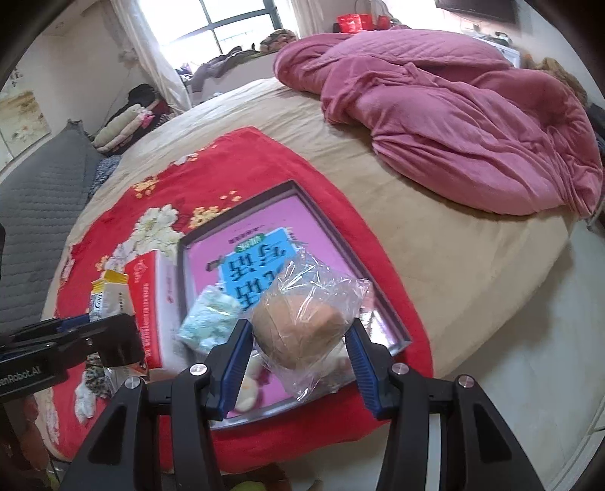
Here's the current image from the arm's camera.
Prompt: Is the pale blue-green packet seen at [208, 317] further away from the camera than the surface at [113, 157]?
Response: no

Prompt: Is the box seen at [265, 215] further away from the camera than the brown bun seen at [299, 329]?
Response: yes

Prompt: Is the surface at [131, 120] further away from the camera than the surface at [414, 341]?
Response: yes

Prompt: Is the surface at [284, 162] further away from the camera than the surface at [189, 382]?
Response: yes

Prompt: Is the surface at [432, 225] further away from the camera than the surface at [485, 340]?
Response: yes

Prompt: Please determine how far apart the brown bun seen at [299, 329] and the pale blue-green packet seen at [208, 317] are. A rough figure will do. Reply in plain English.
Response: Measured point to point, the brown bun seen at [299, 329] and the pale blue-green packet seen at [208, 317] are 18 cm apart.

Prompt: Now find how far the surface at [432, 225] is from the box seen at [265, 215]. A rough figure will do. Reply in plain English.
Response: distance from the box seen at [265, 215] to the surface at [432, 225] is roughly 26 cm

